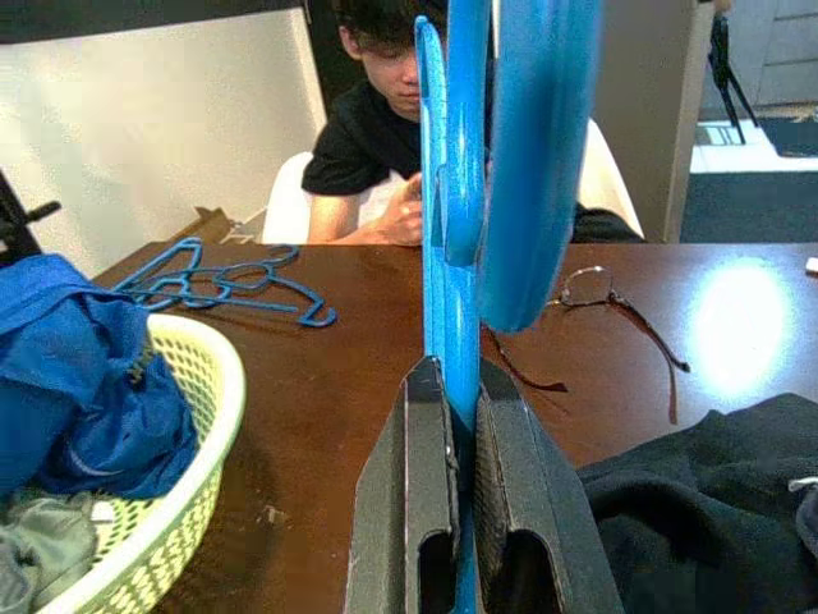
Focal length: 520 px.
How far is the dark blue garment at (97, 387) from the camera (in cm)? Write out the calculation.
Physical size ≈ 14.6 cm
Edges: (97, 288), (97, 488)
Size in pixels = 488 − 288 = 200 px
Depth = focal length × physical size / size in pixels = 520 × 14.6 / 200 = 38.0 cm
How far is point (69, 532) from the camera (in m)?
0.341
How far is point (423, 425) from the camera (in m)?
0.082
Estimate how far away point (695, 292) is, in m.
0.473
